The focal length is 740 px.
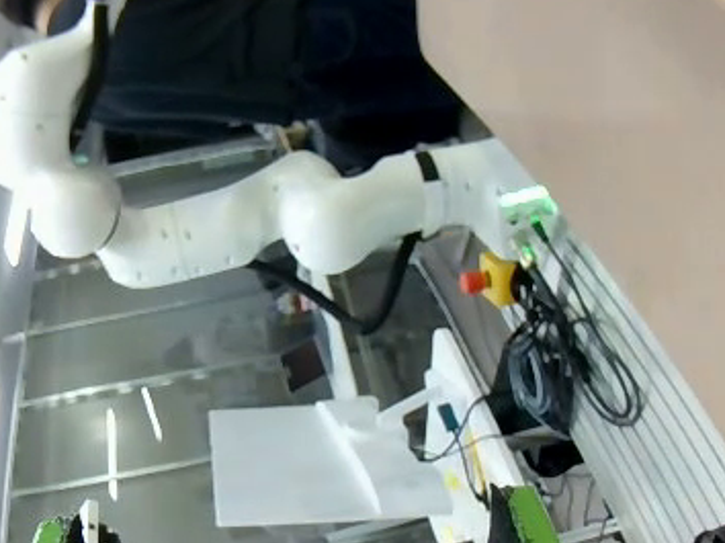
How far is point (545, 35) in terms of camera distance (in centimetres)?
71.3

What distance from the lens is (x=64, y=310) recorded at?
4952 millimetres

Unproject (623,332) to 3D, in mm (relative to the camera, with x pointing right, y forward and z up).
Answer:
(344, 937, -74)

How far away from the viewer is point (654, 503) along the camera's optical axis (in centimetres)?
91.0

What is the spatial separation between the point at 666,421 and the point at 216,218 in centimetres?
63.5

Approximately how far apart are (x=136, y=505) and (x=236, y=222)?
3.35 m

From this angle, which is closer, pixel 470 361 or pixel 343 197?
pixel 343 197

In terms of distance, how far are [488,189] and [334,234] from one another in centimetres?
24.2

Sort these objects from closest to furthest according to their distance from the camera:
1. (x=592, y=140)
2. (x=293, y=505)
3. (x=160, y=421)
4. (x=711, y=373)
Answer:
(x=711, y=373) < (x=592, y=140) < (x=293, y=505) < (x=160, y=421)

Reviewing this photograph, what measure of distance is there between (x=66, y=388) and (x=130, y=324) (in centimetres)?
66.9

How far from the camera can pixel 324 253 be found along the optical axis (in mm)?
943

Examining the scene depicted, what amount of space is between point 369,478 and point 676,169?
900 millimetres

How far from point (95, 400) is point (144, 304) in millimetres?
897

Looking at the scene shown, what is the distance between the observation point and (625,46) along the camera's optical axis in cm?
57.8

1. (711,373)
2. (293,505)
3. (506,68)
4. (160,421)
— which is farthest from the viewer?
(160,421)

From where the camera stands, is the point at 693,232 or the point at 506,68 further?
the point at 506,68

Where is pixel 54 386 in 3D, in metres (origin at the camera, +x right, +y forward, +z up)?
(-1.959, 4.434, -0.717)

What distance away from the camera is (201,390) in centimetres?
454.3

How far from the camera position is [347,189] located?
95.8cm

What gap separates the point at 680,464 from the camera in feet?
2.74

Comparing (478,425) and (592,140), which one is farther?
(478,425)

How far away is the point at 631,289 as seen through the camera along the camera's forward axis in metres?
0.65

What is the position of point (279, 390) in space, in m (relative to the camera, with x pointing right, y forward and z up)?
(-0.514, 4.613, -0.742)
